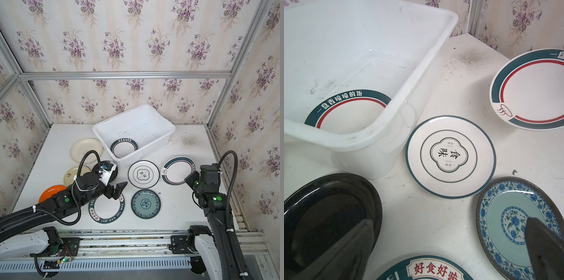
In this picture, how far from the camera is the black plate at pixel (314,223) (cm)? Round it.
26

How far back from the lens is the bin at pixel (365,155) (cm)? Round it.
22

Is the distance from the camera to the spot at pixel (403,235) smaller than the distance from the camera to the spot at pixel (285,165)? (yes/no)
yes

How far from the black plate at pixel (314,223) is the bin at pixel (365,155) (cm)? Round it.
13

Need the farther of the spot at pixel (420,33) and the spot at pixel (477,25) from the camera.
spot at pixel (477,25)

